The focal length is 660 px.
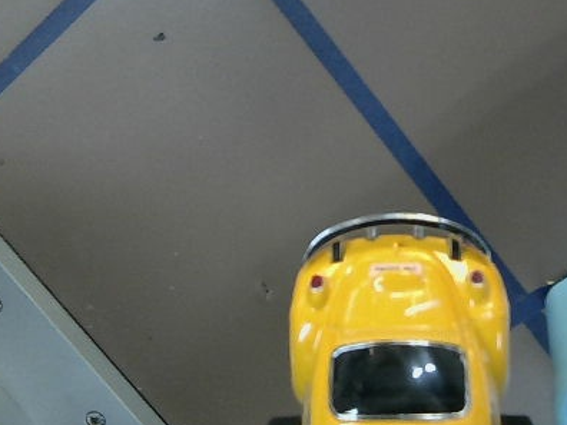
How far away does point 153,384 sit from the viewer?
356 millimetres

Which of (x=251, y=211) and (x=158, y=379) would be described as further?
(x=158, y=379)

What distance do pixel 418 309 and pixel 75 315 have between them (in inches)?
10.28

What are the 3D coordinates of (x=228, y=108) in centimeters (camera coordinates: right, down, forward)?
(-2.5, -4.8, 31.0)

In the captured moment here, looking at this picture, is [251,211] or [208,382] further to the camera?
[208,382]

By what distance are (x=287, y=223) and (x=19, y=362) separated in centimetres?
16.2

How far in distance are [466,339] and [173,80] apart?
0.719ft

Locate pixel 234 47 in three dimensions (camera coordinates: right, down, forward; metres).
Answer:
(-0.022, -0.074, 0.303)

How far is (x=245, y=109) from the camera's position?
0.308 m

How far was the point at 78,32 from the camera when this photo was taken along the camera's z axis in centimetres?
32.0

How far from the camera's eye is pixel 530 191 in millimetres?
284

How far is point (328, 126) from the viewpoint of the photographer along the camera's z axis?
0.986 ft

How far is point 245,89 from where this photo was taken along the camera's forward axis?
12.06 inches

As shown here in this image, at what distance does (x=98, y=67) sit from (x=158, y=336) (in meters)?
0.136

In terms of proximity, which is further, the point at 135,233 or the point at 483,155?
the point at 135,233

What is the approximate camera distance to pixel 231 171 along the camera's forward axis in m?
0.317

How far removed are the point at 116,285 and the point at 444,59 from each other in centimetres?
19.7

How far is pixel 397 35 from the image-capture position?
28.4 centimetres

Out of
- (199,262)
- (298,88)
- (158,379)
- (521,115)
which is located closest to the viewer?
(521,115)

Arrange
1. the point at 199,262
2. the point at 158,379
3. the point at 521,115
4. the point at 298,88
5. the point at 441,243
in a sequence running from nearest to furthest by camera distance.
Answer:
the point at 441,243 → the point at 521,115 → the point at 298,88 → the point at 199,262 → the point at 158,379

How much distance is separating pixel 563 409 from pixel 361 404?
0.103 m

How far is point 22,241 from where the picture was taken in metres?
0.354

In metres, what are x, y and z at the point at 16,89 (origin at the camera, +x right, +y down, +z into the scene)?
(-0.128, -0.059, 0.334)
